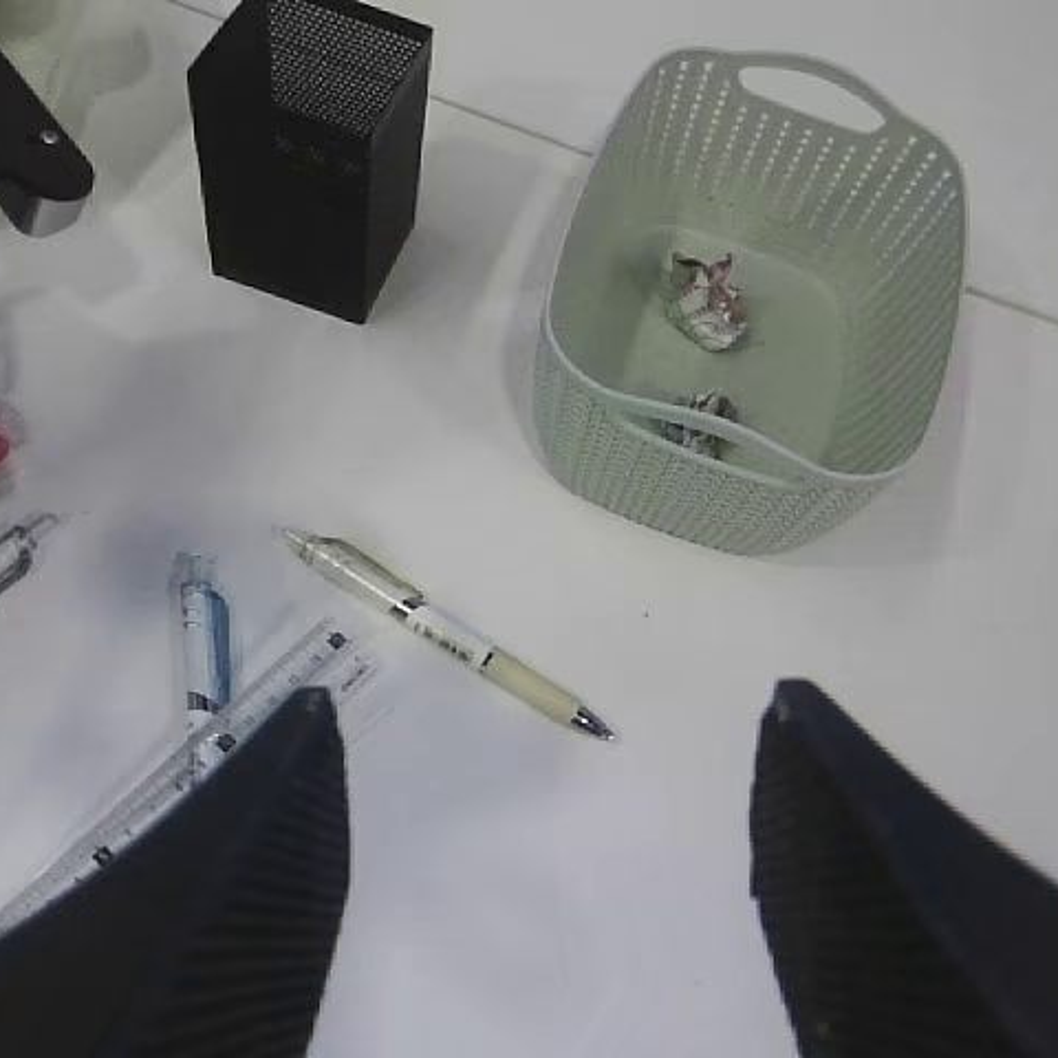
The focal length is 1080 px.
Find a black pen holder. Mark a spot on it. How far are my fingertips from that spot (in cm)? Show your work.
Where the fingertips would meet: at (545, 713), depth ≈ 12.1 cm
Black pen holder: at (305, 87), depth ≈ 47.1 cm
Forward = object depth − fingertip depth = 47.1 − 12.1 = 35.0 cm
Right of the fingertips ≈ -10.7 cm
Down from the fingertips ≈ -19.8 cm
Distance = √(forward² + right² + down²) = √(35.0² + (-10.7)² + (-19.8)²) = 41.6 cm
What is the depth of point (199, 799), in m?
0.09
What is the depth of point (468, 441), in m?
0.46
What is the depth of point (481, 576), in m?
0.43
